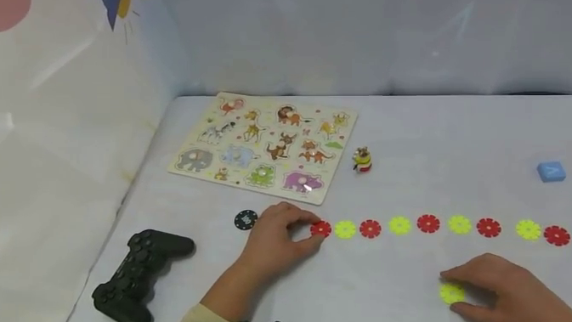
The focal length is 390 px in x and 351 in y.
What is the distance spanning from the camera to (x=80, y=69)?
0.53 metres

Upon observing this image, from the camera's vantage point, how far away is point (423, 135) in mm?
664

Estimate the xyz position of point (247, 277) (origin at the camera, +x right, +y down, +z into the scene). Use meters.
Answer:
(-0.050, 0.171, 0.507)

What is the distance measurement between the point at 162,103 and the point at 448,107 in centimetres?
54.8

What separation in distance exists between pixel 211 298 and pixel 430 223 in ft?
1.08

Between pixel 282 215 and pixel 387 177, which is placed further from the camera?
pixel 387 177

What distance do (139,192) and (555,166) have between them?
0.68m

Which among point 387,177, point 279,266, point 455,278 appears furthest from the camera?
point 387,177

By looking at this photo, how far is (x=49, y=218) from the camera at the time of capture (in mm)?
521

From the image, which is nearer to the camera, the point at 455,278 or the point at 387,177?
the point at 455,278

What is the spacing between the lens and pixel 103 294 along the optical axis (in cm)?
55.2

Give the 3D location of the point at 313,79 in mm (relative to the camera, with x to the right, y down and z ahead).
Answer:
(54, -174, 758)

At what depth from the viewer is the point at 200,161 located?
71.8 centimetres

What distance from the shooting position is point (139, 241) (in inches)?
23.44

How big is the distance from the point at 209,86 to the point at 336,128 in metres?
0.30

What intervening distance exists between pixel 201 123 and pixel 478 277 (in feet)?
1.86

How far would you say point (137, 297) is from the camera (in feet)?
1.80

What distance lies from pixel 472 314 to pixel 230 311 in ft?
0.98

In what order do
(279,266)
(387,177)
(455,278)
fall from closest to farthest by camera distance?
1. (455,278)
2. (279,266)
3. (387,177)

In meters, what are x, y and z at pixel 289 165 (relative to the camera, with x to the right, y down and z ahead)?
(0.008, 0.010, 0.670)

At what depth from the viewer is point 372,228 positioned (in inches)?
22.70

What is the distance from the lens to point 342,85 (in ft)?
2.46

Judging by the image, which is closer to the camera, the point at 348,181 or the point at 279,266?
the point at 279,266
